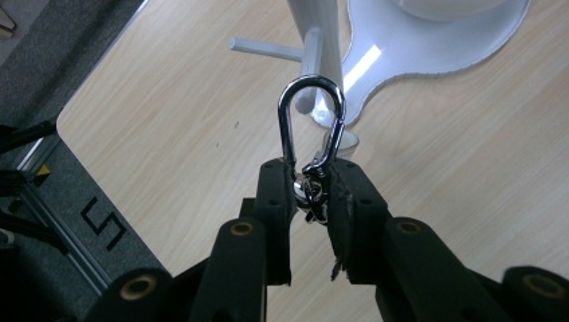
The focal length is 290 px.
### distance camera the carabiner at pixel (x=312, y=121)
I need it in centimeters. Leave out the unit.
32.3

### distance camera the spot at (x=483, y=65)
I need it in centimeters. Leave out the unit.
28.9

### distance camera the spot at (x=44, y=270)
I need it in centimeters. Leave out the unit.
107.2

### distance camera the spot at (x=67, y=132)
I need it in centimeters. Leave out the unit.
39.0

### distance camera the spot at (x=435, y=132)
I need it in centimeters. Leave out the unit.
29.7

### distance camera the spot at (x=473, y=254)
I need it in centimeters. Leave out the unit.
28.5

